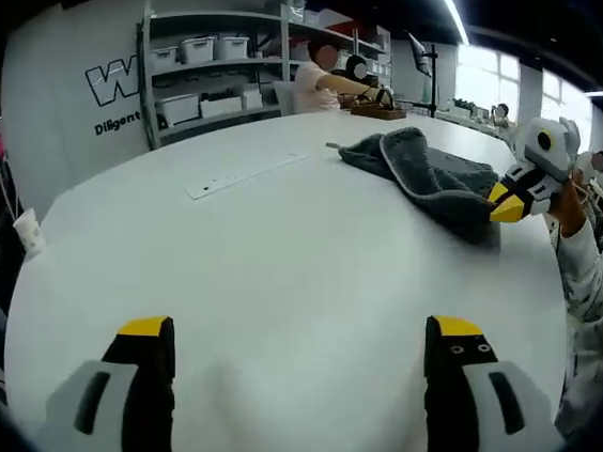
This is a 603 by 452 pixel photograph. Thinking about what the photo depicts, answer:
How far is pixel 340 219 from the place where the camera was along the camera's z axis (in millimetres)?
291

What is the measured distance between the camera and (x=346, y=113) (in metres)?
1.228

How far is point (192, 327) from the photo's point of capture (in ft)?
0.530

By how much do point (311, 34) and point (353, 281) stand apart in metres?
3.526

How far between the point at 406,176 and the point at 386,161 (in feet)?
0.173

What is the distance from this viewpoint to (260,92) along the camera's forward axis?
2496mm

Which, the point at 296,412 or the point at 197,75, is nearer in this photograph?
the point at 296,412

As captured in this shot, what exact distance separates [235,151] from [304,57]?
2.719 meters

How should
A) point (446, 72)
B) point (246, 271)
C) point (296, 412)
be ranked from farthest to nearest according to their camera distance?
point (446, 72)
point (246, 271)
point (296, 412)

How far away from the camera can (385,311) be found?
0.569 ft

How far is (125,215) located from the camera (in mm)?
320

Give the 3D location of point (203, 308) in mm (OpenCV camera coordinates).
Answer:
(-87, 74, 179)

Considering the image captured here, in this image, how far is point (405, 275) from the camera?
0.206 metres

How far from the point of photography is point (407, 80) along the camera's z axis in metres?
4.051

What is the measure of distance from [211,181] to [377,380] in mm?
414

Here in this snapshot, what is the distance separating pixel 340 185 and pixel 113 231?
0.398m

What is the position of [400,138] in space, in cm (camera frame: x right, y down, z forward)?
(21.0, -18.4, 41.9)

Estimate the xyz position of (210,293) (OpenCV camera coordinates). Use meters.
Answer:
(-0.086, 0.064, 0.194)

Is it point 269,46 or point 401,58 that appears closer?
point 269,46

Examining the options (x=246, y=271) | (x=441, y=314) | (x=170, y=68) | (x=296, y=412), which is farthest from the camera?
(x=170, y=68)

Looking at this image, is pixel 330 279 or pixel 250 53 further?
pixel 250 53

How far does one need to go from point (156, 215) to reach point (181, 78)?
2.498 metres

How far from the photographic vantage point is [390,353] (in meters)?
0.141
